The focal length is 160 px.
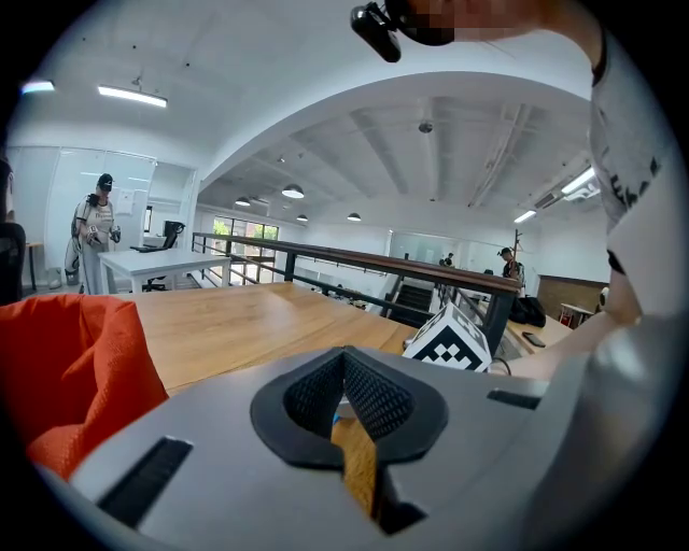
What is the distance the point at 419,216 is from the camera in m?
5.439

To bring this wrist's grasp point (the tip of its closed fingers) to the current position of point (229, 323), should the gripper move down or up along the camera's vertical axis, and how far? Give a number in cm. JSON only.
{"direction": "down", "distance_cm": 10.1}

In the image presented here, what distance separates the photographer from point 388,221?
5.833 metres

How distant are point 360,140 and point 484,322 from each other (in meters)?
3.931

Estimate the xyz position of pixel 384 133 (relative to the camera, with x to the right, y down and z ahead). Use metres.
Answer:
(0.861, -2.785, 2.697)

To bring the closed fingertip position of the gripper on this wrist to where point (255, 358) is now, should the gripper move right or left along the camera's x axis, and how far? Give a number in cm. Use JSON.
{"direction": "left", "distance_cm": 19.2}

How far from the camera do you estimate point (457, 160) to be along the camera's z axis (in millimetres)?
2946

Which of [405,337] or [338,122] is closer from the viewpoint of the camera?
[405,337]

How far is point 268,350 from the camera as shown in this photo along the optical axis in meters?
0.332

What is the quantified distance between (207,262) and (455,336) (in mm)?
1623

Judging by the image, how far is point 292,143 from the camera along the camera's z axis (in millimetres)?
3163

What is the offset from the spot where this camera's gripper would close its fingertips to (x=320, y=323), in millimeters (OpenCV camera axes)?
(-82, 123, 403)

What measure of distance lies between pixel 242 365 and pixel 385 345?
1.181ft

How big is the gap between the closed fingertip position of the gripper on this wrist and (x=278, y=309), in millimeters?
515

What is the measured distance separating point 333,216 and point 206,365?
6648 mm

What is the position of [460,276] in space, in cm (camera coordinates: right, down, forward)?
(48.7, 2.7, 58.8)

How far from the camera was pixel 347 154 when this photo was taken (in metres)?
3.590

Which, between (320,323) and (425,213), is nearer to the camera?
(320,323)

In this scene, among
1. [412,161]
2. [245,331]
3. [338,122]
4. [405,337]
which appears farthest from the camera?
[412,161]

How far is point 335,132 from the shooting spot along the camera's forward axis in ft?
9.277

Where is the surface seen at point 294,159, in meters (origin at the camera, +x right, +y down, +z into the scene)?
(-1.332, -3.030, 3.875)

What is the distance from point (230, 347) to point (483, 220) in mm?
6919

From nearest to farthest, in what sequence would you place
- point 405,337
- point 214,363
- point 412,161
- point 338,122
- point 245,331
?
point 214,363, point 245,331, point 405,337, point 338,122, point 412,161

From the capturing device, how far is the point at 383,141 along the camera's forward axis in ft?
9.654

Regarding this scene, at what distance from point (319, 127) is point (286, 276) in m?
3.341

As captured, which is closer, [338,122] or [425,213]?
[338,122]

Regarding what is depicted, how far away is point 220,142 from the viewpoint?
2.185m
